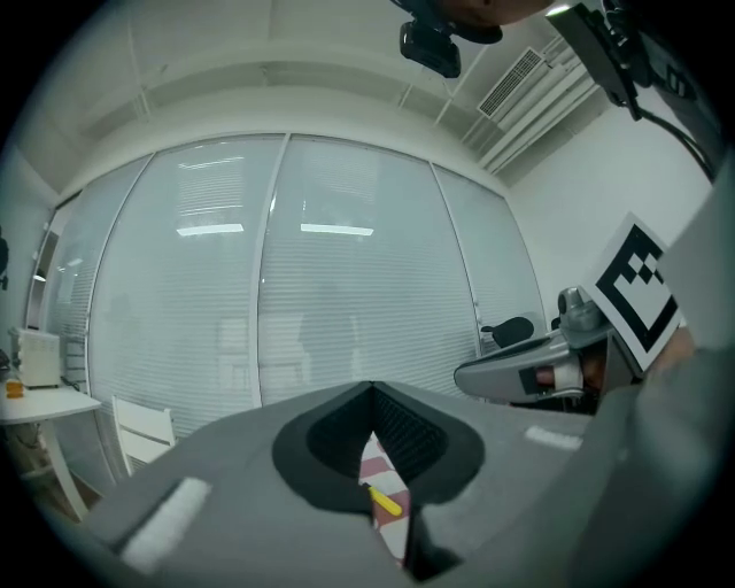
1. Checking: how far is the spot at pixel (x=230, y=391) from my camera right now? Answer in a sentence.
The camera depth at the spot at pixel (x=230, y=391) is 45.3cm.
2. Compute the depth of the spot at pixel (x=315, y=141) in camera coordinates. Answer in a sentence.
Judging by eye, the spot at pixel (x=315, y=141) is 86.8cm from the camera.
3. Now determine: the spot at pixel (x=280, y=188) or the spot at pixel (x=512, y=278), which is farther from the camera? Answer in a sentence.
Looking at the spot at pixel (x=280, y=188) and the spot at pixel (x=512, y=278), the one further back is the spot at pixel (x=512, y=278).
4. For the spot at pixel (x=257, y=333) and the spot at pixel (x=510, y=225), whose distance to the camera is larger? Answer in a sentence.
Seen from the camera, of the spot at pixel (x=257, y=333) and the spot at pixel (x=510, y=225) the further one is the spot at pixel (x=510, y=225).
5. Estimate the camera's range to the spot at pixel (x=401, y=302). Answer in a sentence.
The camera depth at the spot at pixel (x=401, y=302) is 73.5cm.
